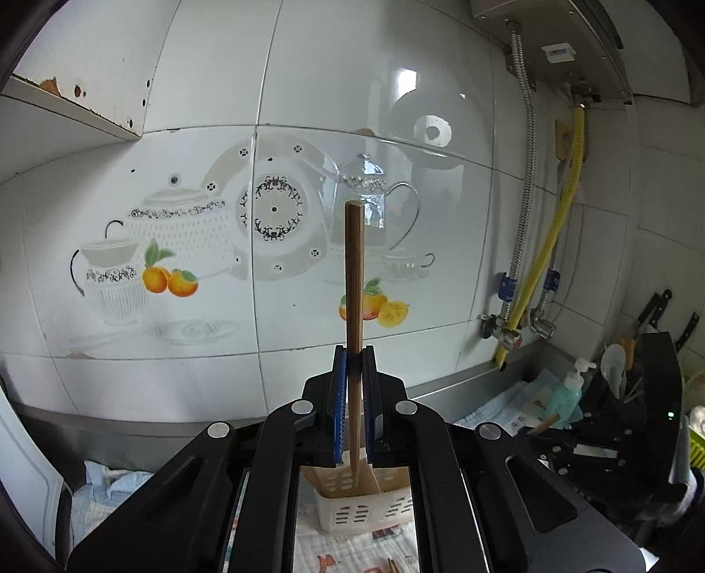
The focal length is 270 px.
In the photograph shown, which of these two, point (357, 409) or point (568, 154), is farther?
point (568, 154)

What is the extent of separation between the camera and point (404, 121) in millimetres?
277

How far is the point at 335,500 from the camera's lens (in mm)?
203

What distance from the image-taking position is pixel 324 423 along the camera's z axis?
0.250ft

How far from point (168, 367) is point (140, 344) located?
0.04 metres

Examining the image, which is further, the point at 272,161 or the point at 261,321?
the point at 261,321

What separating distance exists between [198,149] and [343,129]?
15.2 centimetres

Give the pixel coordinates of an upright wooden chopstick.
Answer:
[354,281]

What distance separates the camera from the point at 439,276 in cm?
37.1

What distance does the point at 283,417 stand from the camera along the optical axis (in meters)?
0.07

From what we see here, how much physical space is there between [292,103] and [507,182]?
0.34m

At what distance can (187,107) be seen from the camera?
0.609ft

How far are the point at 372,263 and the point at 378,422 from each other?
258 mm

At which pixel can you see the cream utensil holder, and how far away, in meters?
(348, 507), 0.215 meters

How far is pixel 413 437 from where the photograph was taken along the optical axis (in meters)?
0.07

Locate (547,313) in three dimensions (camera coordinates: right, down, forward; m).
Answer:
(0.484, 0.071, 0.558)

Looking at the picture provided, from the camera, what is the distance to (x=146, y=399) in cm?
25.6

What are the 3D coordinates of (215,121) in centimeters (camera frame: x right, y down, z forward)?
(-13.7, -15.9, 20.4)

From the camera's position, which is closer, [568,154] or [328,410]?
[328,410]
